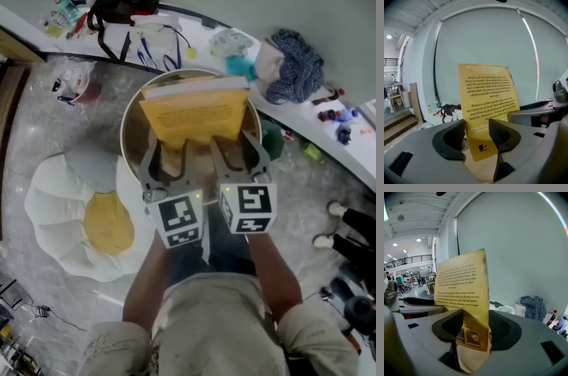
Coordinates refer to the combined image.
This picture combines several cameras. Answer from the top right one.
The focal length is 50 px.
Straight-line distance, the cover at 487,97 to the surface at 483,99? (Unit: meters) About 0.011 meters.
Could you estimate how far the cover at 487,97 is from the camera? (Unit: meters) About 0.112 meters.
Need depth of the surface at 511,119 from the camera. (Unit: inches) About 4.1 inches.
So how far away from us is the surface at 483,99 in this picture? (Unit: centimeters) About 11.0 centimeters.
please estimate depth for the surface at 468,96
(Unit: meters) About 0.106 meters.
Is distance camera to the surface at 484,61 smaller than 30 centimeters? No.
